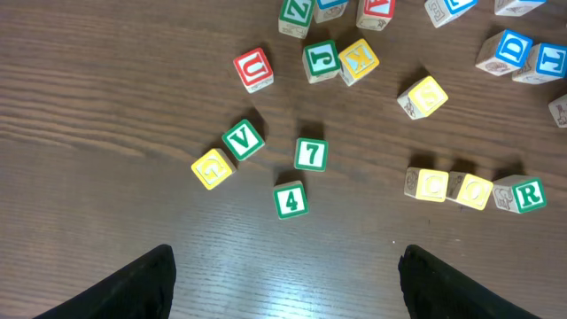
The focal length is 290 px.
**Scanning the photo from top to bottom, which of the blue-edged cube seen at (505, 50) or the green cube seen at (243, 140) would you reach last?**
the green cube

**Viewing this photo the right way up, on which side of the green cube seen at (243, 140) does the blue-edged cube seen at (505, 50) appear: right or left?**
right

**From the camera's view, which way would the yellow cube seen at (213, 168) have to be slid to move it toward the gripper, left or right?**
right

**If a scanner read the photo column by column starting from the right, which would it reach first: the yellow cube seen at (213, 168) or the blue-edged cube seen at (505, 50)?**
the blue-edged cube

